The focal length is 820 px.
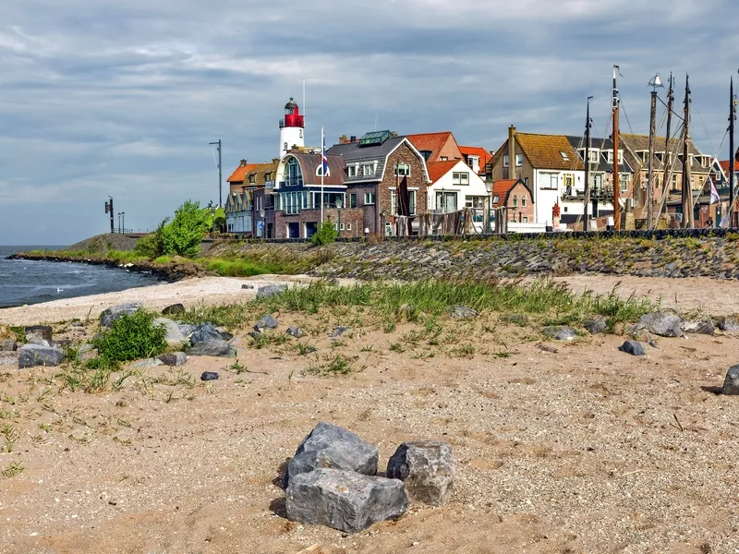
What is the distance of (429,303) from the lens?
15.2 m

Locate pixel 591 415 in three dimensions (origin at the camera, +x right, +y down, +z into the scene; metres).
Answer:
(2.43, 1.52, 9.00)

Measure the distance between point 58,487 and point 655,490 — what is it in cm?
494

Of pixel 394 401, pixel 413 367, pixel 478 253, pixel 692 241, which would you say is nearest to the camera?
pixel 394 401

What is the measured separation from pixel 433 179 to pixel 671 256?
139 feet

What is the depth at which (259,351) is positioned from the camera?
12750mm

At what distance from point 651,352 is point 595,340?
0.97 metres

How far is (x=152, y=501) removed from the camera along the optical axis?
6.67 meters

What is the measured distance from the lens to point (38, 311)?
2523 centimetres

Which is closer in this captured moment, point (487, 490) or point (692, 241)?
point (487, 490)

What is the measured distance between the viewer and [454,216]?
176 ft

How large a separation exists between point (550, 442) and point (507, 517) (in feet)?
6.78

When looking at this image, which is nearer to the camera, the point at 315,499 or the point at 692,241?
the point at 315,499

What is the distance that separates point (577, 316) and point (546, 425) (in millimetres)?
6053

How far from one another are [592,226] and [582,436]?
68516mm

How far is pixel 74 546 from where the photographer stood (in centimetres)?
581

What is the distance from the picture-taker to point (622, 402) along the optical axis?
376 inches

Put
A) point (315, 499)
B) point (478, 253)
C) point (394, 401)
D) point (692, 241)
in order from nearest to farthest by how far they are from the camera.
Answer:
point (315, 499) → point (394, 401) → point (692, 241) → point (478, 253)

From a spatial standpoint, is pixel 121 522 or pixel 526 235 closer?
pixel 121 522

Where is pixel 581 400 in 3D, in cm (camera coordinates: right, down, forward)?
(249, 145, 965)

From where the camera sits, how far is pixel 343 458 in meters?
6.58

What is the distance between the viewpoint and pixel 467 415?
29.7ft

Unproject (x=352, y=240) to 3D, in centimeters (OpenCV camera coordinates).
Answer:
(-124, -266, 6004)
